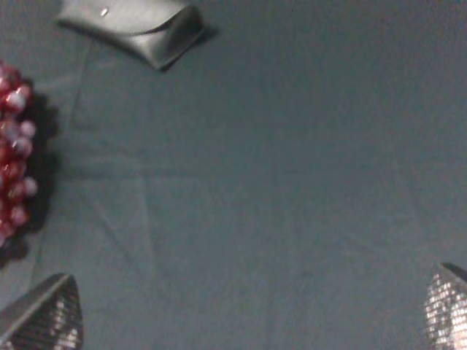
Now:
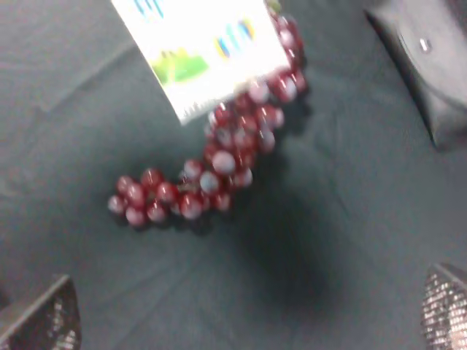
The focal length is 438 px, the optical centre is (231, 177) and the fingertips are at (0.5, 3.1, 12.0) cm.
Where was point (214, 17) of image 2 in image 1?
out of view
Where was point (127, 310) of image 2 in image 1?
out of view
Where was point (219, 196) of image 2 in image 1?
[9, 214]
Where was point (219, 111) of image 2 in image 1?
out of view
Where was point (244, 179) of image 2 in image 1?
[24, 188]
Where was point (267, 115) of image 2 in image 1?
[6, 128]
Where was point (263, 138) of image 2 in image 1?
[15, 144]
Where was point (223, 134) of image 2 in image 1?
out of view
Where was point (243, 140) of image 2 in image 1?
out of view
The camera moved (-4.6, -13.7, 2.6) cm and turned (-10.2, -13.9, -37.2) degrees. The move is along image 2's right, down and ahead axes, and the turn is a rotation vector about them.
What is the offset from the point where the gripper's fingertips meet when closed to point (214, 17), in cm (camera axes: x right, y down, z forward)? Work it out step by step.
In image 1: out of view, so can't triangulate
Estimated depth ~ 22.1 cm
Right of the camera = (x - centre x) * depth / focal length = (214 - 231) * 22.1 / 438 = -0.9 cm
Down from the camera = (y - centre y) * depth / focal length = (17 - 177) * 22.1 / 438 = -8.1 cm
Offset = (right, down, depth) - fingertips = (-0.9, -8.1, 22.1) - (0.5, 3.1, 12.0) = (-1.4, -11.2, 10.1) cm
Between the fingers? no
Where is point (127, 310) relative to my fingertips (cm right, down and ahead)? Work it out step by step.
In image 1: out of view, so can't triangulate
Estimated depth ~ 34.9 cm
Right of the camera = (x - centre x) * depth / focal length = (127 - 231) * 34.9 / 438 = -8.3 cm
Down from the camera = (y - centre y) * depth / focal length = (310 - 177) * 34.9 / 438 = 10.6 cm
Offset = (right, down, depth) - fingertips = (-8.3, 10.6, 34.9) - (0.5, 3.1, 12.0) = (-8.8, 7.5, 22.9) cm
Between the fingers? no
